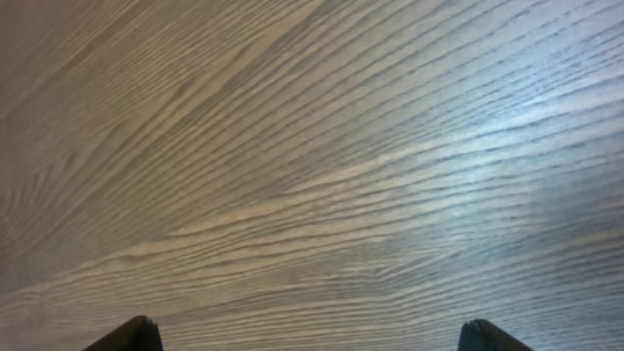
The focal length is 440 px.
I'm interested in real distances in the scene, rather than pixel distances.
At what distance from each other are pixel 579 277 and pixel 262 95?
24.5 cm

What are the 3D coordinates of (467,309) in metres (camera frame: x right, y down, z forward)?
(0.099, 0.085, 0.278)

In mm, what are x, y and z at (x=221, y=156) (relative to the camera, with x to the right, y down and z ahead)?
(-76, -16, 370)

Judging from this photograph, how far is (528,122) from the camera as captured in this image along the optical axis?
254 mm

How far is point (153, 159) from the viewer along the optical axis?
41.2 centimetres

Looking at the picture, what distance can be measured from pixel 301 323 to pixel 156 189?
0.187m

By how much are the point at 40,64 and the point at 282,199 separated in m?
0.357

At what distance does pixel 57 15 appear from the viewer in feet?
1.554

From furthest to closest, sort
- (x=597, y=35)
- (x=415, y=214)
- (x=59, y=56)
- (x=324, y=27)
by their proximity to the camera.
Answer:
(x=59, y=56) → (x=324, y=27) → (x=415, y=214) → (x=597, y=35)

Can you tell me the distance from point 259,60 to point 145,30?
0.447ft

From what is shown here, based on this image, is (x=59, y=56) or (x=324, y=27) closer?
(x=324, y=27)

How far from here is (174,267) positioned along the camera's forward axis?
40.9cm

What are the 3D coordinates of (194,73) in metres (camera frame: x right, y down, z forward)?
(-0.101, -0.088, 0.380)

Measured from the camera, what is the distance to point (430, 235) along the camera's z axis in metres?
0.287

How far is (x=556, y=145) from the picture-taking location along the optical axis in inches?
9.75

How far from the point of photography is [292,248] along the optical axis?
341 mm

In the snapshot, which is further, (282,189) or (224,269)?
(224,269)

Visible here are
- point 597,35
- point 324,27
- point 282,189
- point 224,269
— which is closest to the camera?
point 597,35

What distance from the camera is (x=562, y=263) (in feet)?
0.820

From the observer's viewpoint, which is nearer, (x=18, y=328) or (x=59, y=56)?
(x=59, y=56)

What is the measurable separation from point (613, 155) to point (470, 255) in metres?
0.096

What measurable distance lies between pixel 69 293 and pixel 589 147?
523 mm

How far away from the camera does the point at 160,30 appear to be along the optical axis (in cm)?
39.6
